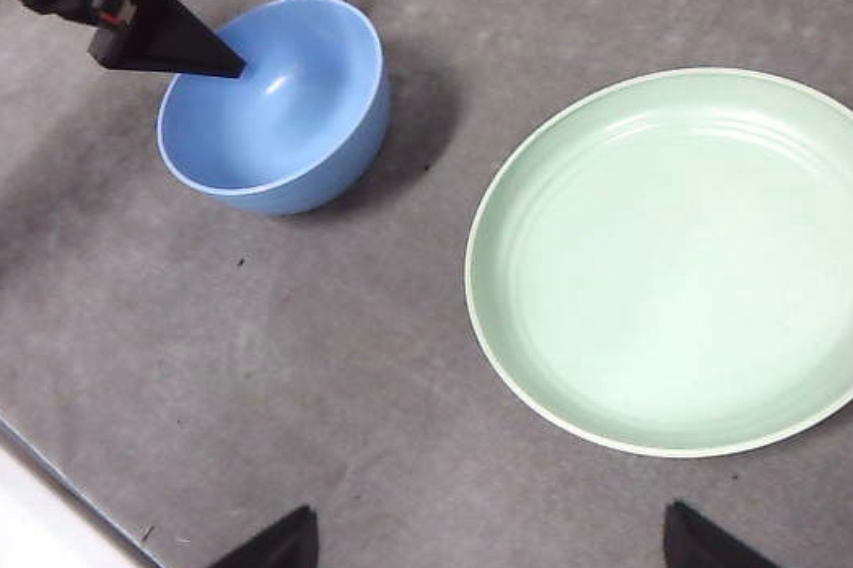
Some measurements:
<question>As the gripper's camera sees it, which way, up or down, to aim at the white floor strip at pixel (x=38, y=567)?</question>
<answer>Nudge it down.</answer>
<question>Would you say the white floor strip at pixel (x=38, y=567) is left or right of the gripper?</question>
<answer>Hmm, left.</answer>
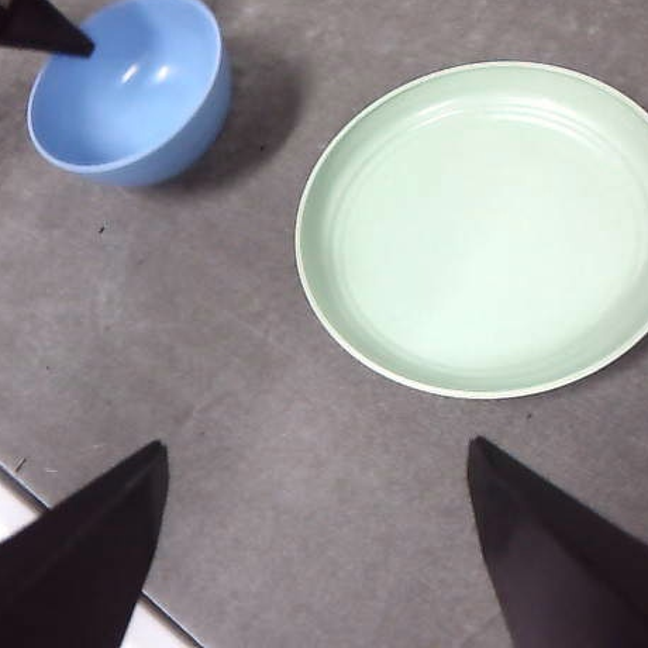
<question>As the gripper's camera sees it, which way, up or down, to aim at the blue bowl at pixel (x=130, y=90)?</question>
<answer>Nudge it up.</answer>
<question>Would you say the blue bowl is left or right of the gripper?</question>
<answer>Hmm, left.</answer>
